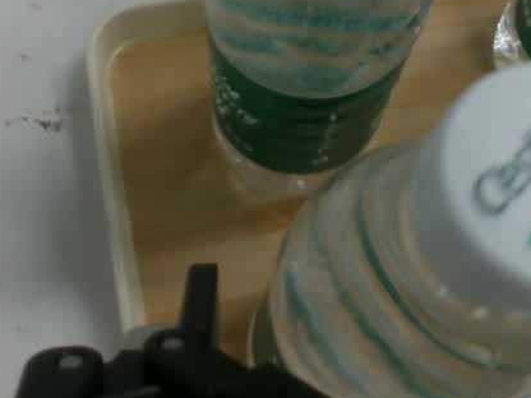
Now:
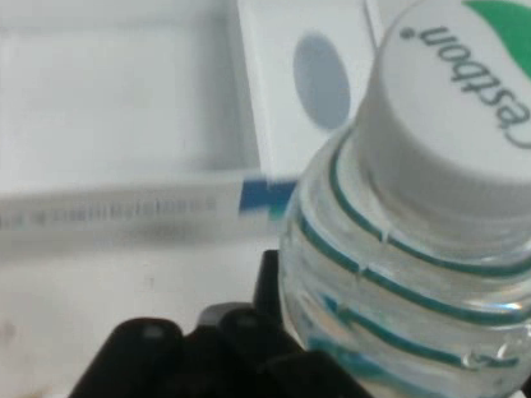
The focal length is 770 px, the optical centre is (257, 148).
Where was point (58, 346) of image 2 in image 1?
out of view
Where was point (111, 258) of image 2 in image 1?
out of view
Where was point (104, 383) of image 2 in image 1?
on the gripper
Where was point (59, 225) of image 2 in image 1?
out of view
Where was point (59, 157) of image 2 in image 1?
out of view
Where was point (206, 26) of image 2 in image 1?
out of view
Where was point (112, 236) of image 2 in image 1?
out of view
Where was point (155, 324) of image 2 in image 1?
on the gripper
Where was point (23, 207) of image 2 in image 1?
out of view
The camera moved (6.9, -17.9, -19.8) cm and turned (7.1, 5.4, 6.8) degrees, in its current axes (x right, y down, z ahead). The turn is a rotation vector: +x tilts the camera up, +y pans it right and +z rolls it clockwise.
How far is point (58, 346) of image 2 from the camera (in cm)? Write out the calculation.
Same point in image 1: out of view, so can't triangulate
Depth: about 53.3 cm
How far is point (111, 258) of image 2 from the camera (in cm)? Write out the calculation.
Same point in image 1: out of view, so can't triangulate
Depth: about 55.8 cm
